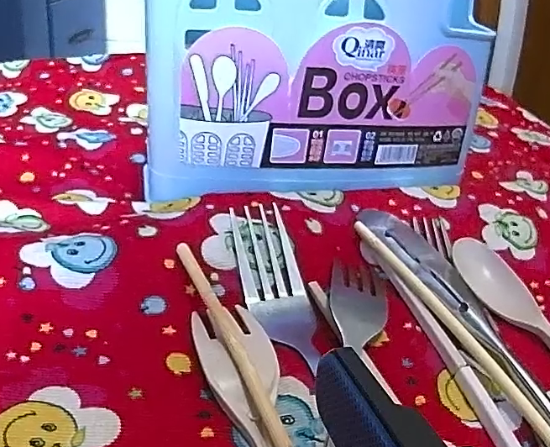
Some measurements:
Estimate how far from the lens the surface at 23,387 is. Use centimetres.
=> I'd estimate 14.7 centimetres.
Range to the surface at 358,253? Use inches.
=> I'd say 9.1 inches.
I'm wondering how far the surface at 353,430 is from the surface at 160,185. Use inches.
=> About 7.5 inches apart.
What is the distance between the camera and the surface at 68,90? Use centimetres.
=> It's roughly 38.5 centimetres from the lens.
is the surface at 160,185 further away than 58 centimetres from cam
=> No.
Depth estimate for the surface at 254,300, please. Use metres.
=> It's about 0.200 metres away.
